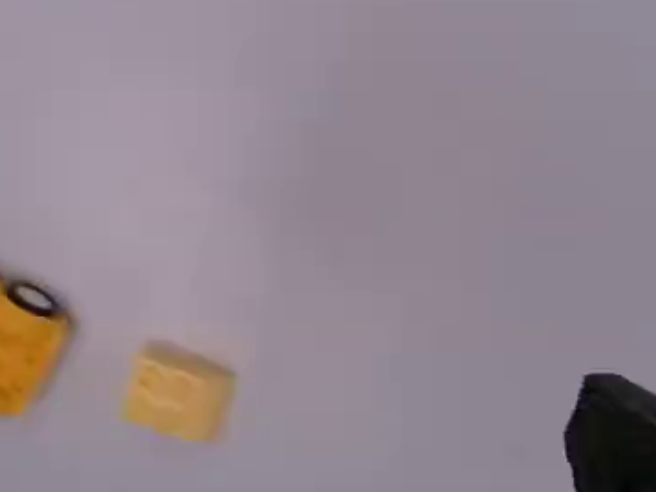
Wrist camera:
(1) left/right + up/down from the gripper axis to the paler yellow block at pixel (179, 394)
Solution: Go 2.5 centimeters to the left and 17.4 centimeters down.
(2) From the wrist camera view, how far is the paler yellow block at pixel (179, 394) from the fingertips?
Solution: 25.5 centimeters away.
